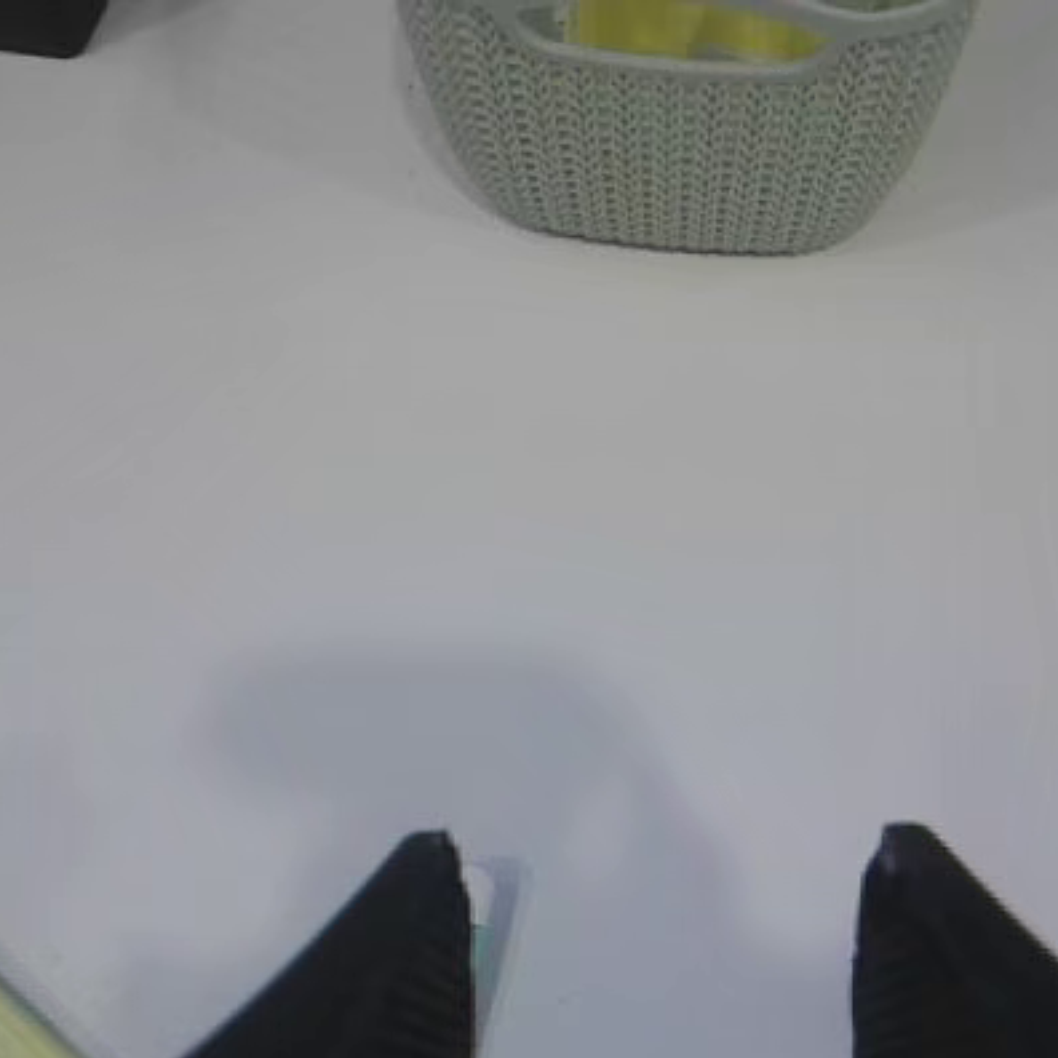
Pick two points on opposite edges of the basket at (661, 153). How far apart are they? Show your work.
Real size ≈ 12.7 cm
Edge pixels: (444, 126), (925, 126)
Apparent size = 925 - 444 = 481 px
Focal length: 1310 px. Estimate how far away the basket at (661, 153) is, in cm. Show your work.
Depth = focal length * real size / apparent size = 1310 * 12.7 / 481 = 34.6 cm
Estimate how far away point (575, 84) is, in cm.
32.0
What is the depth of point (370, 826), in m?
0.30
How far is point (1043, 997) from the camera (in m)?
0.09
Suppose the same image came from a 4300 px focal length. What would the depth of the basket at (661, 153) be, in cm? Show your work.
Depth = focal length * real size / apparent size = 4300 * 12.7 / 481 = 113.5 cm
